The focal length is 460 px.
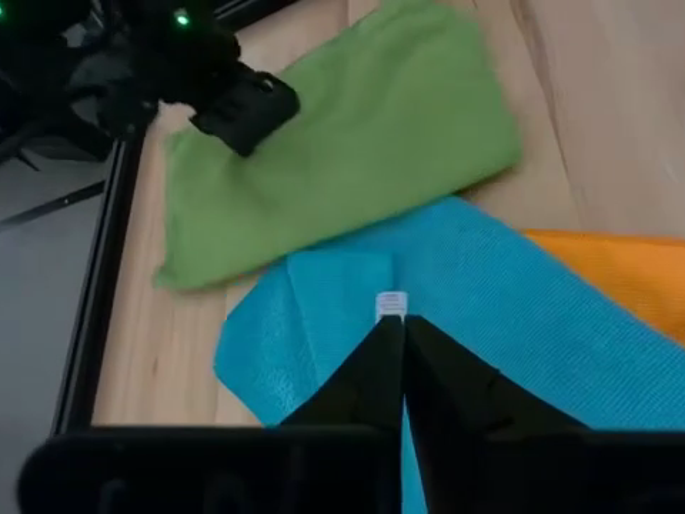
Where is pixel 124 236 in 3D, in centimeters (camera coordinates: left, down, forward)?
(20.7, -2.0, 45.1)

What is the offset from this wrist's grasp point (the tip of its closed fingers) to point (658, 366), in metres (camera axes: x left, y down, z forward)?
(-0.121, 0.027, 0.082)

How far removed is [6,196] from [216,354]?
2553mm

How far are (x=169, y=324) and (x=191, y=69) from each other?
19.7 cm

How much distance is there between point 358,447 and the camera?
34 millimetres

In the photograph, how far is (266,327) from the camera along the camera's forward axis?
0.32 meters

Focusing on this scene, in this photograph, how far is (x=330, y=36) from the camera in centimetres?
42.3

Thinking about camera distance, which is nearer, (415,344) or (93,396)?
(415,344)

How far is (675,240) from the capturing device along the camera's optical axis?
229 millimetres

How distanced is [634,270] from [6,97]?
240.3cm

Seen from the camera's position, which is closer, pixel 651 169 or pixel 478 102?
pixel 651 169

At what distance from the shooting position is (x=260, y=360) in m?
0.32

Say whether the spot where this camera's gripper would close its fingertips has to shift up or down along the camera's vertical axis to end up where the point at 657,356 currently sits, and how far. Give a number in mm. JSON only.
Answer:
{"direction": "down", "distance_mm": 23}

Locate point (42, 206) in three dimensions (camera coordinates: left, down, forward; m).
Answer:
(1.361, -0.229, 2.160)

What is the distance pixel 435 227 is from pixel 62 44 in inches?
9.46

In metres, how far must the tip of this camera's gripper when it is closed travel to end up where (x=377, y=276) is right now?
0.18

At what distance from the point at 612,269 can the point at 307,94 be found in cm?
27.9

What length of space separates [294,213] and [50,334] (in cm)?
181.4

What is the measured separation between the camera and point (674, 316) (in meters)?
0.21

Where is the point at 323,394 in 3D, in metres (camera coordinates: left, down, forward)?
(0.003, 0.020, 0.067)

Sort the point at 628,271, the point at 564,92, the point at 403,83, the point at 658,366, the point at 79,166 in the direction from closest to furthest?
the point at 658,366
the point at 628,271
the point at 564,92
the point at 403,83
the point at 79,166

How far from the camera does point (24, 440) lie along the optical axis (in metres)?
1.63

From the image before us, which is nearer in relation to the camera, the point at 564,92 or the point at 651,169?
the point at 651,169

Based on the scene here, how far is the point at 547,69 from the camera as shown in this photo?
0.995 feet

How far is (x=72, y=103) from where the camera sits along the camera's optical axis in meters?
0.28

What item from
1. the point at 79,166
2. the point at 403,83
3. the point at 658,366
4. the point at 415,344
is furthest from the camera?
the point at 79,166

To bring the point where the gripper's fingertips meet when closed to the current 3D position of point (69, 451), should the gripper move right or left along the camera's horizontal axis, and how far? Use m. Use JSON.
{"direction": "left", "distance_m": 0.036}
